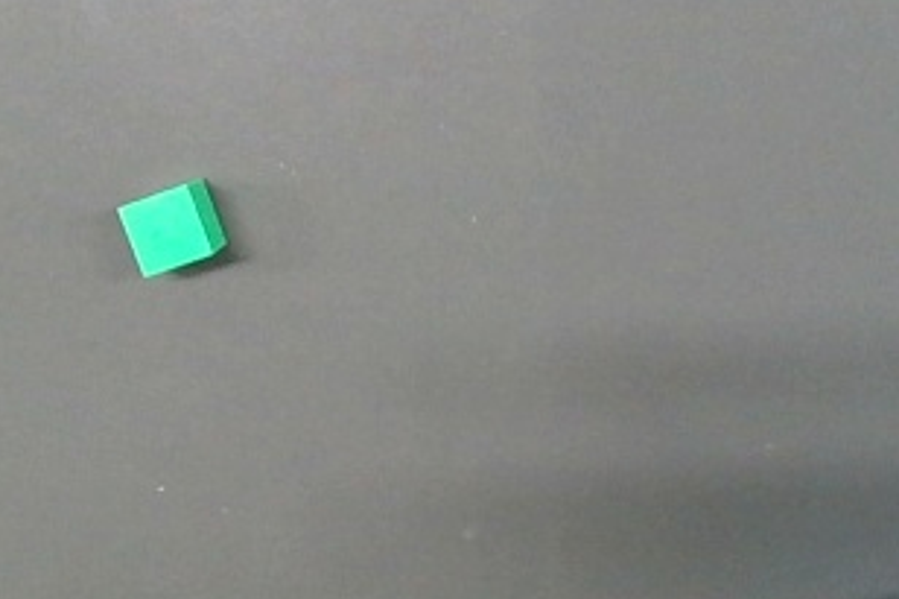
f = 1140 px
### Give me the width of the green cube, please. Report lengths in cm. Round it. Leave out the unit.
4

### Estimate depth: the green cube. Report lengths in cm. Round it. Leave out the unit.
53

